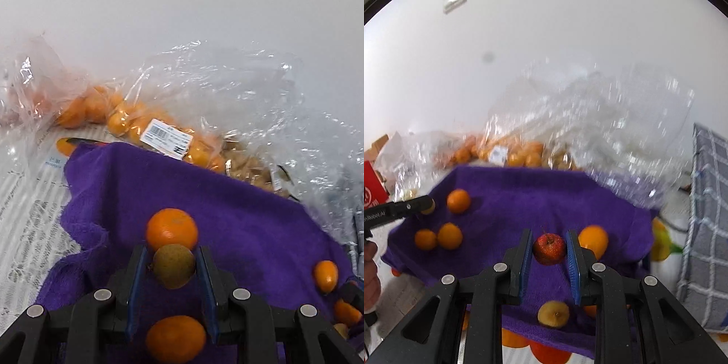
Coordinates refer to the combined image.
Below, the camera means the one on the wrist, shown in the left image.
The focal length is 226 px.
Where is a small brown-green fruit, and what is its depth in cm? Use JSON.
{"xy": [173, 265], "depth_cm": 11.4}
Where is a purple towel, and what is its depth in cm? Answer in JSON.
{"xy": [233, 211], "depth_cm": 25.2}
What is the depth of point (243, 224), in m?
0.249
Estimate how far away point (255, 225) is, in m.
0.254
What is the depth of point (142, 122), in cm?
27.6
